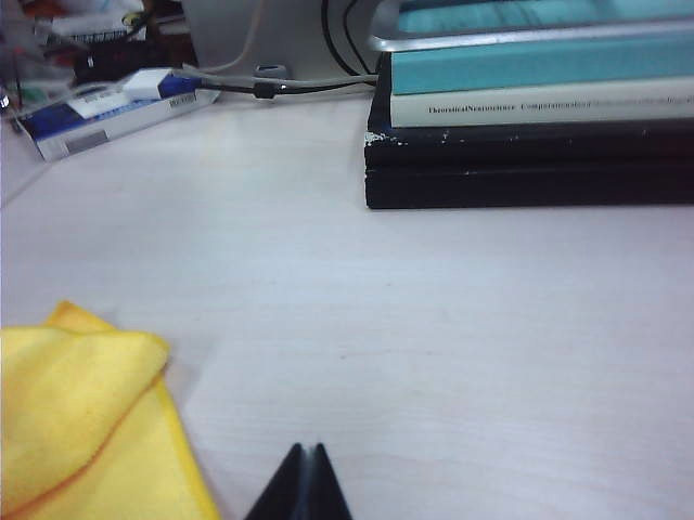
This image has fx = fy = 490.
62 cm: is the point at (435,21) farther than that from the camera? Return a boolean. -> False
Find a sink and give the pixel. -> No sink visible.
Estimate the distance from the camera to the rag. Use cm. Roughly is fine. Leave out the unit. -> 22
Measure the point at (18,309) to the books located at (531,119), straight line. Use cm. Roughly is fine. Leave out the unit. -> 36
